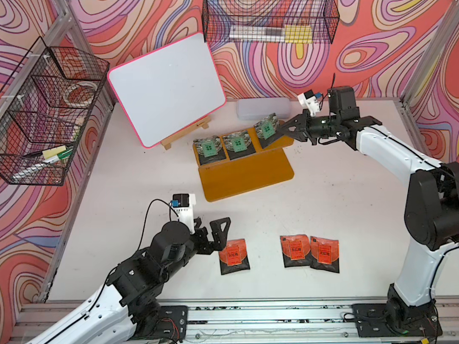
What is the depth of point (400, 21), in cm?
101.8
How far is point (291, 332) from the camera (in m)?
0.740
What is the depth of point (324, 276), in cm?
82.2
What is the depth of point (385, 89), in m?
1.246
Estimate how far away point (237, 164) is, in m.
0.890
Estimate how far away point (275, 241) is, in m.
0.875
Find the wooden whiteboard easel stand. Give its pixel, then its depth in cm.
(203, 123), 110.0 cm
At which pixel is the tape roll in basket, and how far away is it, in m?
(91, 85), 0.892 m
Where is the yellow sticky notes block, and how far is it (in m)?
(304, 32), 0.929 m
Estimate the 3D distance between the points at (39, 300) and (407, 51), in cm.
136.8
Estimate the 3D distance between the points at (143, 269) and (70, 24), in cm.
77.5
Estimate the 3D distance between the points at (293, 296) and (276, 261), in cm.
9.4
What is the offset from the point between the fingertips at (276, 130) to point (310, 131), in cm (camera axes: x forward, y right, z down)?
-7.0, 8.0, 0.3
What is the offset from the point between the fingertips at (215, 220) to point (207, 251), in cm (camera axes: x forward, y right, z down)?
-10.1, -0.9, 3.8
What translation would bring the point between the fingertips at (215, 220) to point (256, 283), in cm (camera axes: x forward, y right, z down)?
1.6, 10.6, 16.9
